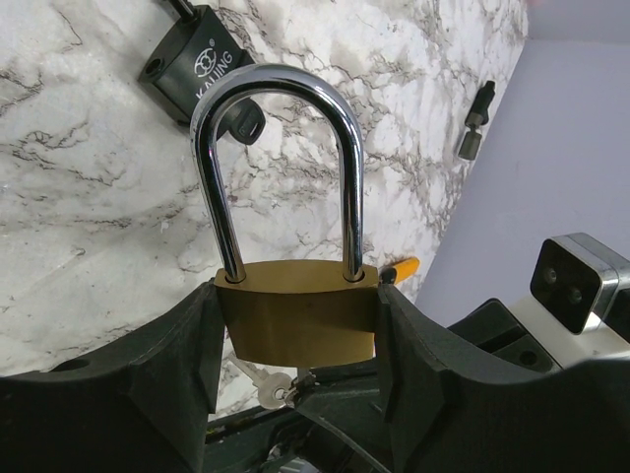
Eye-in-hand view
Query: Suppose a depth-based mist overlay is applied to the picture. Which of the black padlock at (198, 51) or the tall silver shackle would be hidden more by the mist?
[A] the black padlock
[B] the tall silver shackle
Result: [A]
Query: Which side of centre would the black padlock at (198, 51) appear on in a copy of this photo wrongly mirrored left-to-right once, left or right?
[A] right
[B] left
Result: [A]
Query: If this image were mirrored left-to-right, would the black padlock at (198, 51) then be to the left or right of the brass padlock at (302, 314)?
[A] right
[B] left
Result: [A]
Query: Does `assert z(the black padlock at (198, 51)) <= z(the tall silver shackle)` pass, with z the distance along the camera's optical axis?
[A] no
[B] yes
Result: [A]
